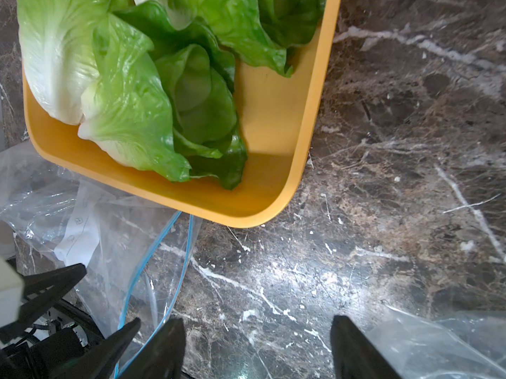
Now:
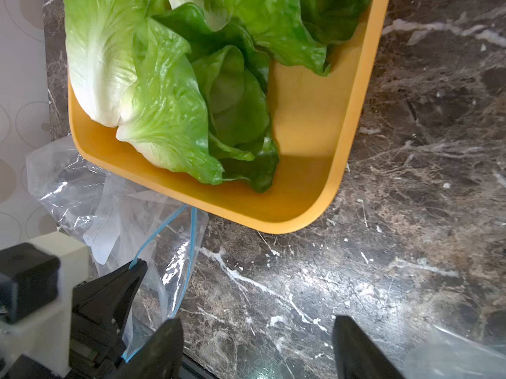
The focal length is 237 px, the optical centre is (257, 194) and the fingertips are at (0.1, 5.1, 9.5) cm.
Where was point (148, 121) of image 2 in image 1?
[111, 118]
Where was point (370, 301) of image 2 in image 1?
[334, 289]
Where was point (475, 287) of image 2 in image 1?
[423, 269]
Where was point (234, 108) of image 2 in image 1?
[201, 106]
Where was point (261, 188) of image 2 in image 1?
[230, 185]
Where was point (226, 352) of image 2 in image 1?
[200, 350]
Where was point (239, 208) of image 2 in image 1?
[208, 205]
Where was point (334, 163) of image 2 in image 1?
[294, 159]
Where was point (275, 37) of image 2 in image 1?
[238, 38]
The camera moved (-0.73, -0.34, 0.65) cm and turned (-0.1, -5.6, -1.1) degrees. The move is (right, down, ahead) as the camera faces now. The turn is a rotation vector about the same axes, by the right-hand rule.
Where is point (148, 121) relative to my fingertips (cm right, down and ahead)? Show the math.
Same point in image 1: (111, 118)
Lens distortion: small
With the camera's turn undone = (111, 118) rotated by (0.1, 5.6, 1.1) degrees = (143, 119)
Disparity in x = 143 - 148 = -5 px, too small to triangulate
Depth ≈ 19.3 cm
Right of the camera ≈ -8.9 cm
Down from the camera ≈ -5.6 cm
From the fingertips = (right, down, depth) - fingertips = (-8.9, -5.6, 19.3) - (0.1, 5.1, 9.5) = (-9.0, -10.7, 9.8) cm
If I closed now, would that point be between the fingertips? no
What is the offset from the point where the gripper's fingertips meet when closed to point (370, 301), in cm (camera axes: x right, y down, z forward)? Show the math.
Same point in image 1: (334, 289)
Lens distortion: small
With the camera's turn undone = (334, 289) rotated by (0.1, 5.6, 1.1) degrees = (359, 294)
Disparity in x = 359 - 370 = -11 px
Pixels from centre = 359 - 257 = 102 px
Depth = (focal length · move right - pixels from centre · move ahead) / disparity = (237 · (-0.73) - 102 · 0.65) / (-11) = (-173.01 - 66.3) / (-11) = -239.31 / (-11) = 21.8 cm
Right of the camera ≈ 10.4 cm
Down from the camera ≈ 9.2 cm
From the fingertips = (right, down, depth) - fingertips = (10.4, 9.2, 21.8) - (0.1, 5.1, 9.5) = (10.3, 4.1, 12.3) cm
If I closed now, would that point be between the fingertips? no
